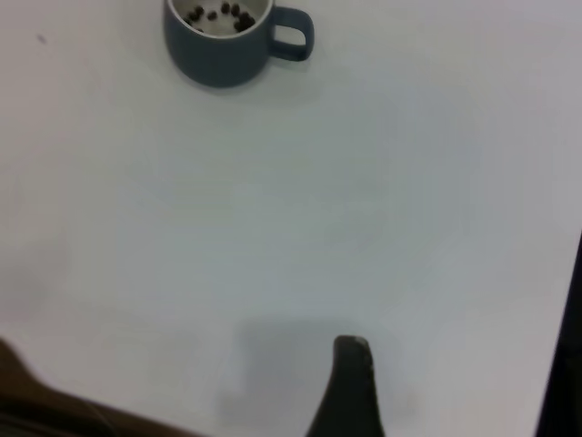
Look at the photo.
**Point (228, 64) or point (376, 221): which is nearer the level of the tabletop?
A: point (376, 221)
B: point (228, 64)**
A

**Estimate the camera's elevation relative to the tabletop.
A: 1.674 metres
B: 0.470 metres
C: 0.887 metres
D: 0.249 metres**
B

